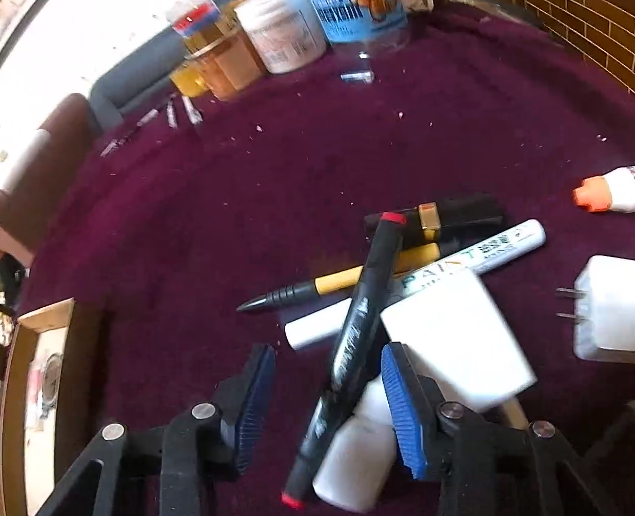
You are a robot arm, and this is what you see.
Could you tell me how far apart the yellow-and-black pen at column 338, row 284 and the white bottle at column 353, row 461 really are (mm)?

About 88 millimeters, straight-line.

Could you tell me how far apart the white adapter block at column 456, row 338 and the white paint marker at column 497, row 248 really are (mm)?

About 53 millimeters, straight-line.

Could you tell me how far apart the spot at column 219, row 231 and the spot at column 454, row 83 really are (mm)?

About 232 millimeters, straight-line.

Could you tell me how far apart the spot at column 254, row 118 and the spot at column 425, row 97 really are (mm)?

About 175 millimeters, straight-line.

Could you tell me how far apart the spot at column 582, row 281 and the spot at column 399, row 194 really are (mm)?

About 119 millimeters, straight-line.

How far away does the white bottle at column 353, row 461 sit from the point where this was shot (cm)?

The depth is 10.4 centimeters.

